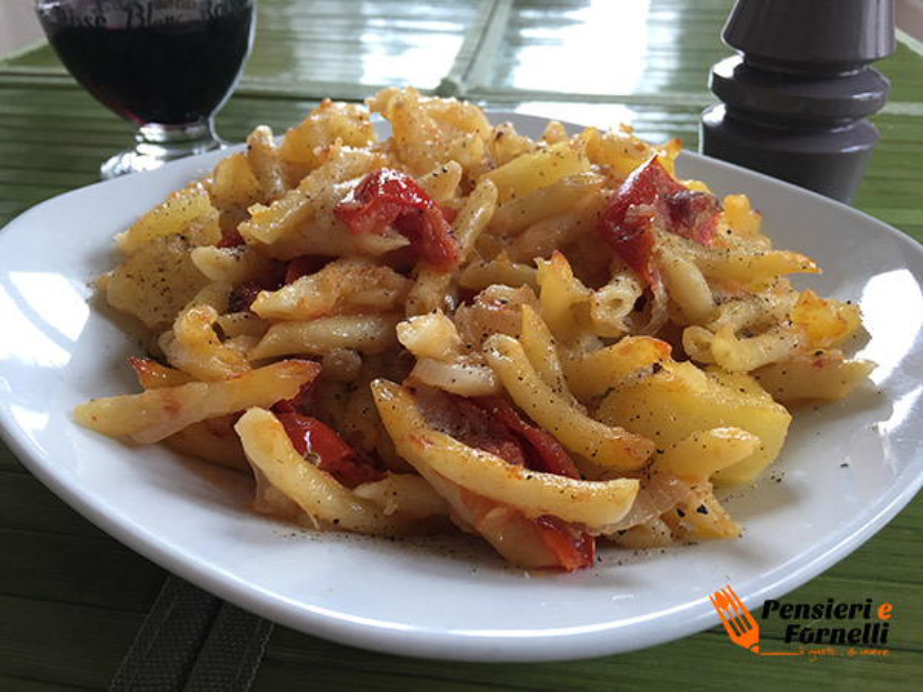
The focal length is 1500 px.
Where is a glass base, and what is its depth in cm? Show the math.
Location: (162, 148)
Opposite edges: (100, 168), (213, 131)
Apparent size = sqrt((213 - 100)^2 + (168 - 131)^2) = 119 px
Real size: about 4.7 cm
Depth = focal length * real size / apparent size = 1500 * 4.7 / 119 = 59.2 cm
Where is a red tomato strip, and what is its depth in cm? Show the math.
Location: (402, 214)
Opposite edges: (356, 188), (460, 252)
Apparent size = sqrt((460 - 356)^2 + (252 - 188)^2) = 122 px
Real size: about 3.2 cm
Depth = focal length * real size / apparent size = 1500 * 3.2 / 122 = 39.3 cm
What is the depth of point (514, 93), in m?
0.70
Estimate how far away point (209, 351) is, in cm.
38.3
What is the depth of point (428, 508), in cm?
35.7
